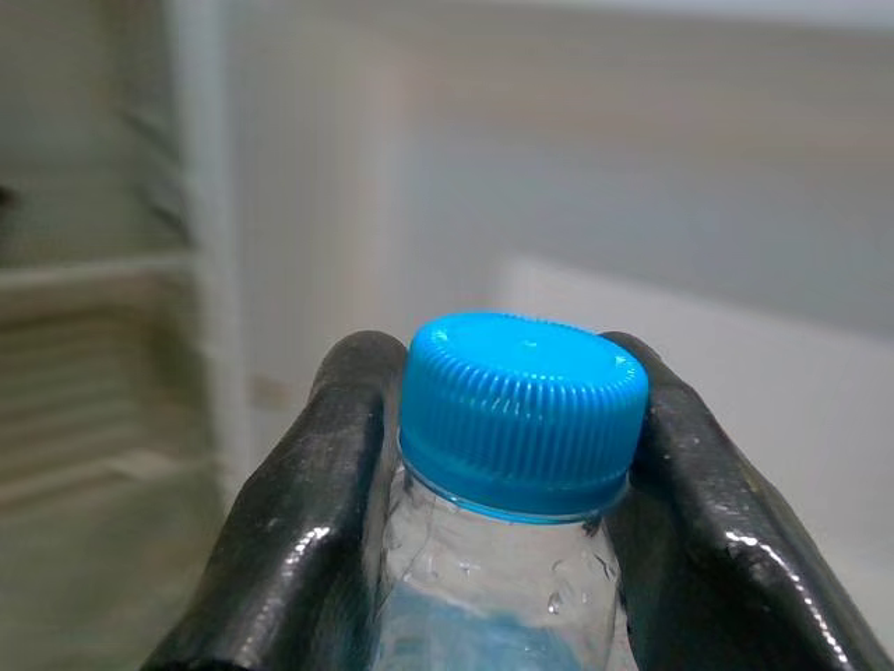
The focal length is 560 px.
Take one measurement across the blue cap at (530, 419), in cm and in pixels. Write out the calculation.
Real span ≈ 2.9 cm
Opposite edges: (402, 394), (638, 441)
Apparent span = √((638 − 402)² + (441 − 394)²) = 241 px
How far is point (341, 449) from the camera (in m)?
0.06
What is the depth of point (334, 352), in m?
0.08
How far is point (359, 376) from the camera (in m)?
0.07
